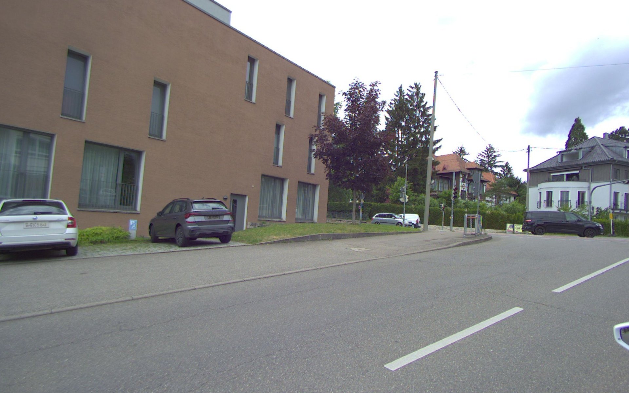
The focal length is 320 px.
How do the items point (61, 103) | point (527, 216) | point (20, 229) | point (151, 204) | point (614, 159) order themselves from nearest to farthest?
point (20, 229), point (61, 103), point (151, 204), point (527, 216), point (614, 159)

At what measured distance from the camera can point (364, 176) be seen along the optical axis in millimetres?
18232

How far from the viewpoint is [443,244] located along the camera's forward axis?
12.3 m

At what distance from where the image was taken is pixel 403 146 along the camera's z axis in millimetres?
53801

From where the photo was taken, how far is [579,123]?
3009 inches

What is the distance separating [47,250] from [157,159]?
642 centimetres

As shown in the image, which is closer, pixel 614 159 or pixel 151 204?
pixel 151 204

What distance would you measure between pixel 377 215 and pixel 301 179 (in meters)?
13.5

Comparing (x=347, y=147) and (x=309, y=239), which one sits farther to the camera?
(x=347, y=147)

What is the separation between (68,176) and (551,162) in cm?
6049

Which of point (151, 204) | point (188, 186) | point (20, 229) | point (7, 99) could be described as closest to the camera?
point (20, 229)

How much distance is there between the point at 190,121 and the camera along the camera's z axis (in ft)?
51.8

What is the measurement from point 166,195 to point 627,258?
55.7 ft

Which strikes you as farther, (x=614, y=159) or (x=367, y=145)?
(x=614, y=159)

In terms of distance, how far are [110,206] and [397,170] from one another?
153 ft

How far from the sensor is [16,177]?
11.4 metres

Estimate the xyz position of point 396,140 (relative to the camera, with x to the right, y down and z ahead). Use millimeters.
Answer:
(13789, -9692, 55538)

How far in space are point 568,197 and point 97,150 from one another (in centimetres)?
5618

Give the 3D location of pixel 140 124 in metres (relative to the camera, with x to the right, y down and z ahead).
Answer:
(-7.70, -3.11, 14.08)

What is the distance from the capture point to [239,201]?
718 inches

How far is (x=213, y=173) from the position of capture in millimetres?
16800

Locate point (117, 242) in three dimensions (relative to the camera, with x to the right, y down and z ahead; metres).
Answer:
(-7.01, 1.46, 11.32)

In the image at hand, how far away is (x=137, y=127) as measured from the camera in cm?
1395
